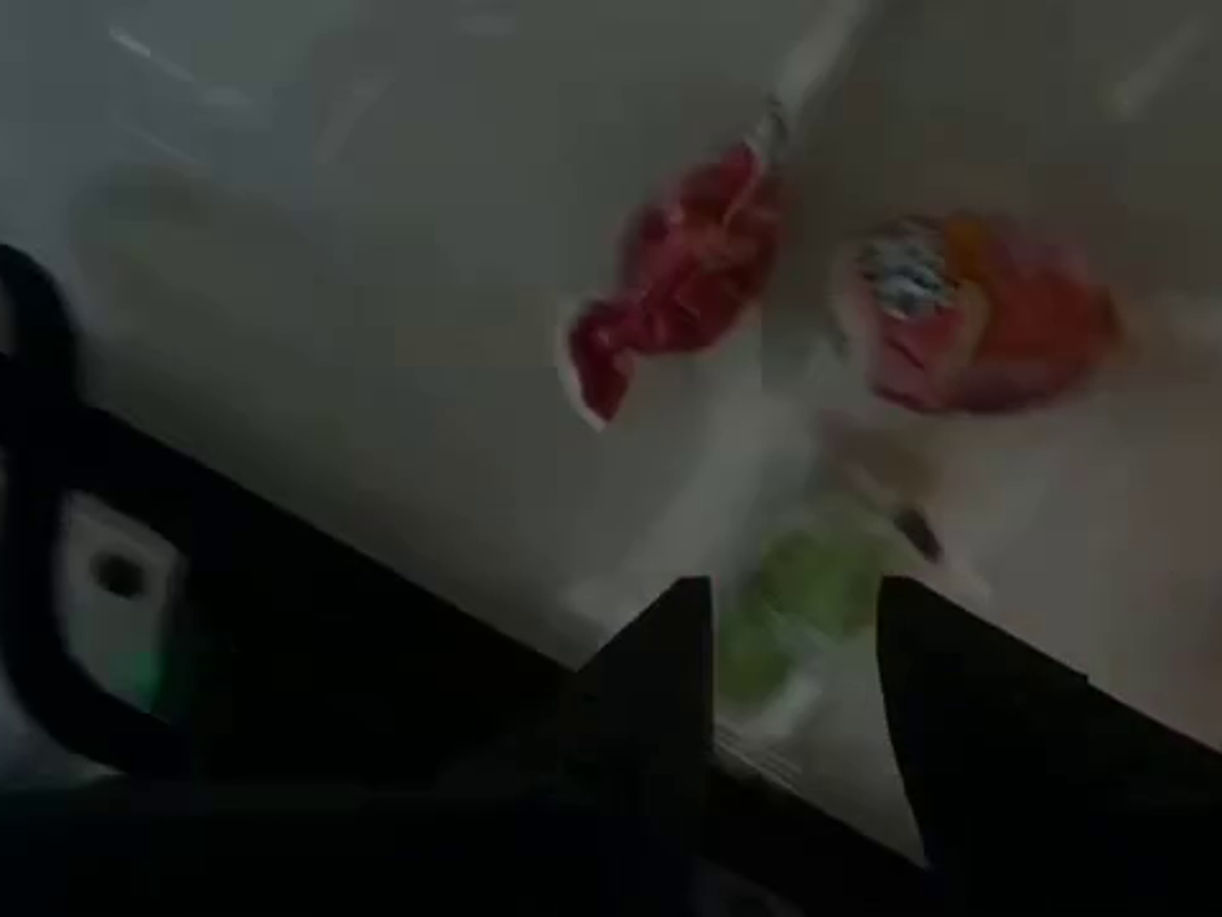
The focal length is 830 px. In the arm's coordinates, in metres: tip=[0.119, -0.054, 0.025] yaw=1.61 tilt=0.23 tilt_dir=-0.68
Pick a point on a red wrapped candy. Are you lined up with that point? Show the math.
Red wrapped candy: at (668, 268)
Going straight down, the gripper lands at: (820, 461)
Error right in the picture ~ -0.025 m
Error up in the picture ~ 0.034 m
Picture right, in the arm's axes = (cos(yaw), sin(yaw)) = (cos(1.61), sin(1.61)) = (-0.039, 0.999)
Picture up, in the arm's axes = (-sin(yaw), cos(yaw)) = (-0.999, -0.039)
Move = error right * picture right + error up * picture up = -0.025 * (-0.039, 0.999) + 0.034 * (-0.999, -0.039) = (-0.033, -0.026) m
Target = tip + move = (0.119, -0.054) + (-0.033, -0.026) = (0.086, -0.080) m
Length of the move = sqrt((-0.033)**2 + (-0.026)**2) = 0.042 m
Lined up (within 0.02 m)? 0.042 >= 0.02, so no
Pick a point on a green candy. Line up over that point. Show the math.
Green candy: at (803, 574)
Going straight down, the gripper lands at: (820, 461)
Error right in the picture ~ -0.002 m
Error up in the picture ~ -0.026 m
Picture right, in the arm's axes = (cos(yaw), sin(yaw)) = (cos(1.61), sin(1.61)) = (-0.039, 0.999)
Picture up, in the arm's axes = (-sin(yaw), cos(yaw)) = (-0.999, -0.039)
Move = error right * picture right + error up * picture up = -0.002 * (-0.039, 0.999) + (-0.026) * (-0.999, -0.039) = (0.026, -0.001) m
Target = tip + move = (0.119, -0.054) + (0.026, -0.001) = (0.145, -0.055) m
Length of the move = sqrt(0.026**2 + (-0.001)**2) = 0.026 m
Lined up before the move (within 0.02 m)? 0.026 >= 0.02, so no
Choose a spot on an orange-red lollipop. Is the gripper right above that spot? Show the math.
Orange-red lollipop: at (963, 322)
Going straight down, the gripper lands at: (820, 461)
Error right in the picture ~ 0.021 m
Error up in the picture ~ 0.027 m
Picture right, in the arm's axes = (cos(yaw), sin(yaw)) = (cos(1.61), sin(1.61)) = (-0.039, 0.999)
Picture up, in the arm's axes = (-sin(yaw), cos(yaw)) = (-0.999, -0.039)
Move = error right * picture right + error up * picture up = 0.021 * (-0.039, 0.999) + 0.027 * (-0.999, -0.039) = (-0.028, 0.020) m
Target = tip + move = (0.119, -0.054) + (-0.028, 0.020) = (0.091, -0.034) m
Length of the move = sqrt((-0.028)**2 + 0.020**2) = 0.034 m
Lined up (within 0.02 m)? 0.034 >= 0.02, so no
